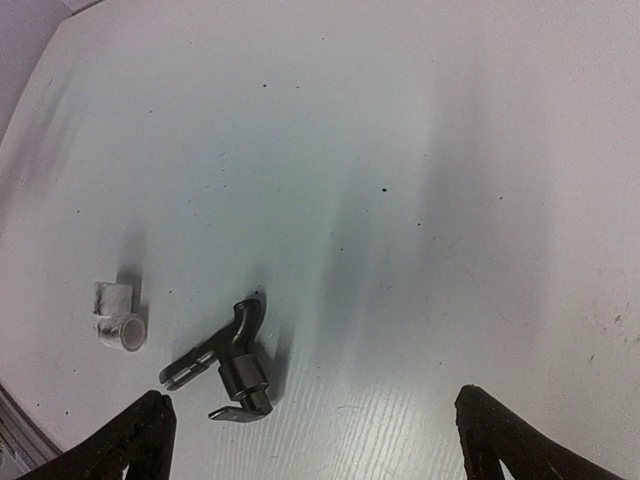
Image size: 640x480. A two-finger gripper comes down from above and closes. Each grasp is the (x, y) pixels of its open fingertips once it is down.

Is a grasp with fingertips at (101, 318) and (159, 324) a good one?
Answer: Yes

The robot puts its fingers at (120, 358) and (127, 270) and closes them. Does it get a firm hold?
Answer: Yes

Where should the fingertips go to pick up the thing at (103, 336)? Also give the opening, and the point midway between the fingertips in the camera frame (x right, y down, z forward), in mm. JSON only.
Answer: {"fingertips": [[125, 274], [136, 361]], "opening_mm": 79, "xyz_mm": [-162, 68, 272]}

